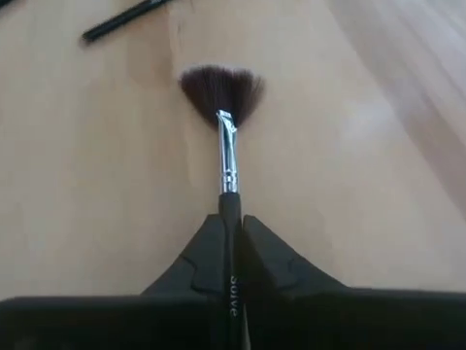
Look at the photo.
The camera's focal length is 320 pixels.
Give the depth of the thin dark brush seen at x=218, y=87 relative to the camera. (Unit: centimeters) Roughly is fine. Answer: 15 cm
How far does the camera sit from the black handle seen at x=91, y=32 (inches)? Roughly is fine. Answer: 6 in
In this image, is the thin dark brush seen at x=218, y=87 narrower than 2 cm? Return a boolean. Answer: false
